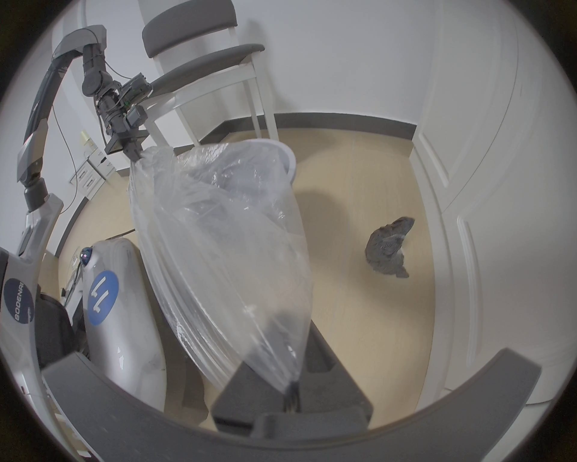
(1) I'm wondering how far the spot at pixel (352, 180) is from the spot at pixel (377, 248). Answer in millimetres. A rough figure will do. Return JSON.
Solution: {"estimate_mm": 361}
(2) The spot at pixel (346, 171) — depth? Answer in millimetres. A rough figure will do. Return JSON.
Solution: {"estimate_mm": 552}
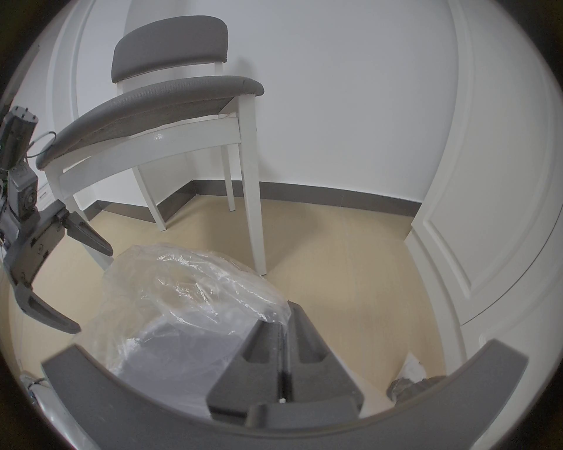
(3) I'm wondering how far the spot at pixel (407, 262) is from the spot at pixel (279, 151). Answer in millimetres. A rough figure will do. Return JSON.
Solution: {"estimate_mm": 668}
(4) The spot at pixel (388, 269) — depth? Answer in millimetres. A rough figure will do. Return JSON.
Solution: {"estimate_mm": 431}
